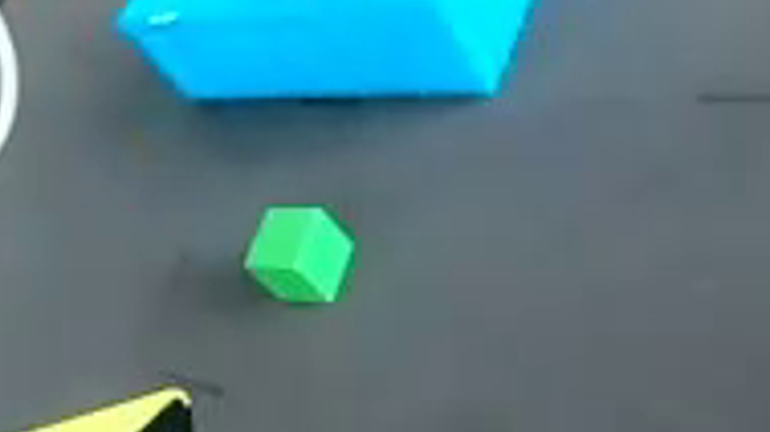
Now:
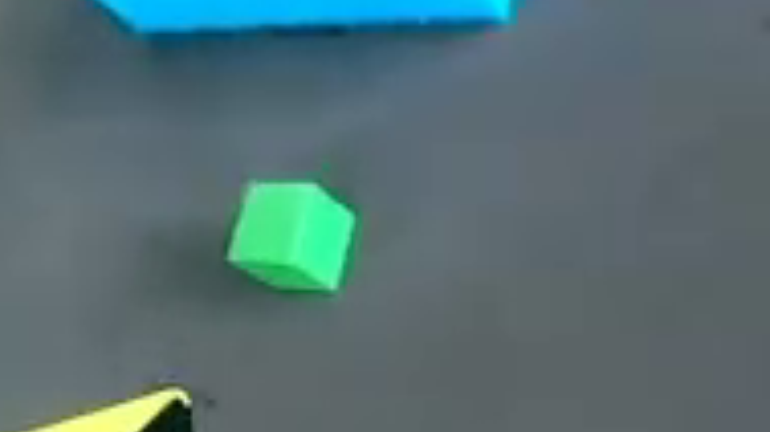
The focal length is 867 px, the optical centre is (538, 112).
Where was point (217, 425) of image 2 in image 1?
[219, 424]
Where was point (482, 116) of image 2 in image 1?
[468, 169]
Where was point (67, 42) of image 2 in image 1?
[120, 104]
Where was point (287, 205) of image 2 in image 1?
[296, 224]
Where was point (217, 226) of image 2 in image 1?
[237, 244]
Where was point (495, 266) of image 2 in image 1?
[466, 287]
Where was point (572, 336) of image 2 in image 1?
[524, 342]
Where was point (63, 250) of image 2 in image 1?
[99, 273]
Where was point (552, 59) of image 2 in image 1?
[530, 124]
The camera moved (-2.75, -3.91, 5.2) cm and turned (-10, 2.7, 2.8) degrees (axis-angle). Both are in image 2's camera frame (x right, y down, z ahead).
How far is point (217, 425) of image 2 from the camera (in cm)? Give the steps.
In image 1: (219, 424)
Lens distortion: too large to triangulate
Depth ≈ 28.9 cm
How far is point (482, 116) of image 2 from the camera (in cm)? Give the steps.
In image 1: (468, 169)
Lens distortion: small
Without the rotation = (468, 169) rotated by (10, -2.7, -2.8) degrees = (425, 22)
Parallax in y = 22 - 116 = -94 px
Pixels from centre = 22 - 112 = -90 px
Depth = (focal length * move down - pixels from centre * move ahead) / parallax = (867 * (-3.91) - (-90) * 5.2) / (-94) = (-3389.97 - (-468)) / (-94) = -2921.97 / (-94) = 31.1 cm
